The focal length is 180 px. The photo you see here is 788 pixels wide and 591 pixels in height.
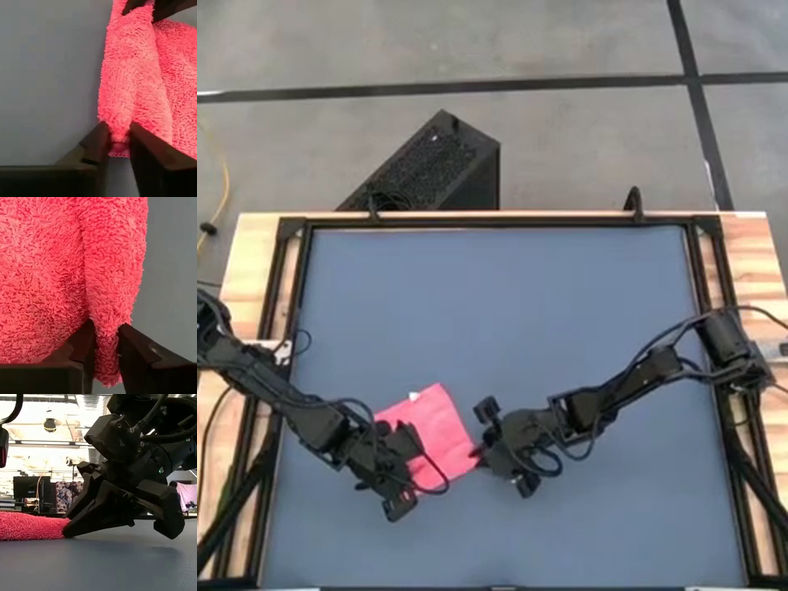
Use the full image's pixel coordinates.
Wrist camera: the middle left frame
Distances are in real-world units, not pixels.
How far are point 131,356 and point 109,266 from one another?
4.7 cm

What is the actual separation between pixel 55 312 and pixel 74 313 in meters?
0.011

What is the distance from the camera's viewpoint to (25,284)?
9.6 centimetres

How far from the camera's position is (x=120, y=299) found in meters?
0.098

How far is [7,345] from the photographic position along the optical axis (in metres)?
0.096

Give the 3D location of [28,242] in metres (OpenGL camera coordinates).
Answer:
(-0.039, 0.029, -0.095)

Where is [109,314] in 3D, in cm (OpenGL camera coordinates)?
(0.6, -1.1, -9.7)

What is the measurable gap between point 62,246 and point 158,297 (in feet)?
0.229

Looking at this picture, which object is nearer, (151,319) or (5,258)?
(5,258)

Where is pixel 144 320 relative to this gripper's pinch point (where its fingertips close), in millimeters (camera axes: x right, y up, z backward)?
(27, 4, -7)

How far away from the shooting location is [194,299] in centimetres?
13.4

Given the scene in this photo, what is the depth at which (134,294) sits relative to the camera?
0.339 feet

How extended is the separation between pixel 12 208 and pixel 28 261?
0.028 m

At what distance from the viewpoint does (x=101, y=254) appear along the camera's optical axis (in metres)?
0.097

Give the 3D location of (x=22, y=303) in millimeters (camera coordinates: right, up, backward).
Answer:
(-43, -4, -97)

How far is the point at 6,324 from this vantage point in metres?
0.095

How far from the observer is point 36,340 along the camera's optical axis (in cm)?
10.1

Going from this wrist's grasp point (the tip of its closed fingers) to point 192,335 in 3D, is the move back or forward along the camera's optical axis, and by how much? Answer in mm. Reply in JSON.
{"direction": "forward", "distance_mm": 28}

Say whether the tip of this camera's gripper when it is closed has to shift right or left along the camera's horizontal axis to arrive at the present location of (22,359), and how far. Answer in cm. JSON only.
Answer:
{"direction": "left", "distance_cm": 4.6}

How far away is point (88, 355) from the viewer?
0.221 feet

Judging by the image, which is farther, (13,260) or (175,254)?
(175,254)

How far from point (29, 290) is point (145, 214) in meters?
0.078

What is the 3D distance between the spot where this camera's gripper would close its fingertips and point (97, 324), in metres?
0.013

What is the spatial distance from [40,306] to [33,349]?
26mm
